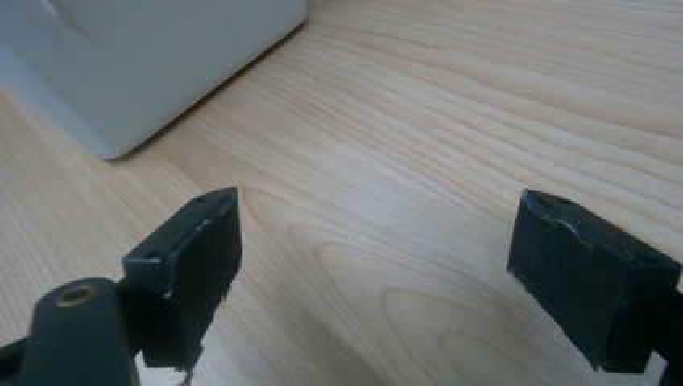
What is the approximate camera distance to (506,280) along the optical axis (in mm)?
112

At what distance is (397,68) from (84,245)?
171mm

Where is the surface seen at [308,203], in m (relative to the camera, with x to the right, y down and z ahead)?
(-0.013, 0.004, 0.144)

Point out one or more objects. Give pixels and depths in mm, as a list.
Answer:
- box (137, 55): 156 mm

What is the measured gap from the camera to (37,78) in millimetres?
134

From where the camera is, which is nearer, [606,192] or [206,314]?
[206,314]

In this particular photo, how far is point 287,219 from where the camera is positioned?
140 millimetres

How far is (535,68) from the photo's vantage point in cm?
16.9

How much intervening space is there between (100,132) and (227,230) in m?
0.117

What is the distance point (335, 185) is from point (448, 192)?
0.045 m

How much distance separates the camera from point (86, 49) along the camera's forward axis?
0.140 m

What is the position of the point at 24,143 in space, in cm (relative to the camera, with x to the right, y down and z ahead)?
(-18.7, -2.9, 20.6)

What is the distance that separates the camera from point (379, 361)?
104 millimetres

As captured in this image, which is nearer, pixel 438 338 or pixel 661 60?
pixel 438 338

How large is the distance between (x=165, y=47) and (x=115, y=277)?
0.346ft

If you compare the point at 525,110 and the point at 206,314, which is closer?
the point at 206,314

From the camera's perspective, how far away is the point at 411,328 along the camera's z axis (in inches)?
4.26

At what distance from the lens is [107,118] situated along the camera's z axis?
15.9cm
